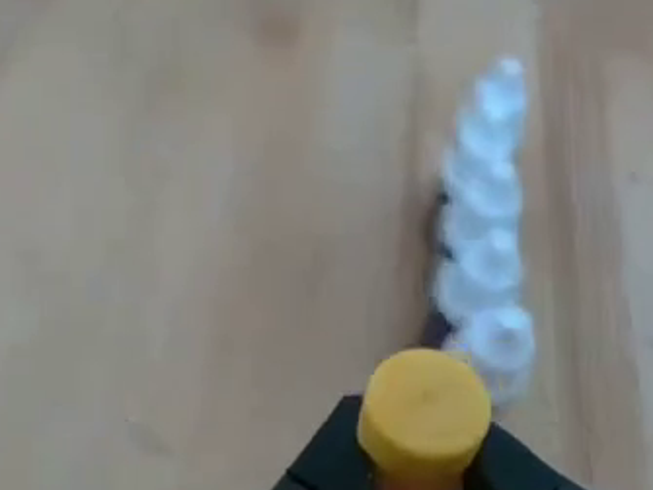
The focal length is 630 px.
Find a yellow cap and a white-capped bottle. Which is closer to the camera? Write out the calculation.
Yellow cap: pixel (427, 401), depth ~ 8.0 cm
White-capped bottle: pixel (496, 340), depth ~ 13.0 cm
Comparison: 8.0 < 13.0
Closer to the camera: yellow cap
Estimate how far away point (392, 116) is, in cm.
22.2
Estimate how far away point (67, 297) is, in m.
0.17
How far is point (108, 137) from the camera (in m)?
0.20
